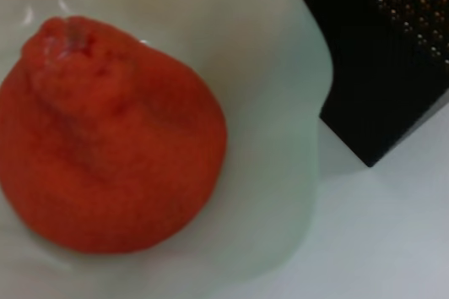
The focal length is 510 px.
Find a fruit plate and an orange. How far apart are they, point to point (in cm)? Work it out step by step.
Fruit plate: at (263, 60), depth: about 21.1 cm
Orange: at (104, 136), depth: about 16.1 cm
Gap in the image plane: about 6.2 cm
Depth gap = 21.1 - 16.1 = 5.0 cm
Straight-line distance = sqrt(gap in the image plane^2 + depth gap^2) = sqrt(6.2^2 + 5.0^2) = 8.0 cm
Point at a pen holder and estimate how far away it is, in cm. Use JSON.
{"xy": [407, 43], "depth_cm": 18.6}
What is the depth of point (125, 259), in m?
0.203
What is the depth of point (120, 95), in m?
0.159
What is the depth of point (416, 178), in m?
0.256
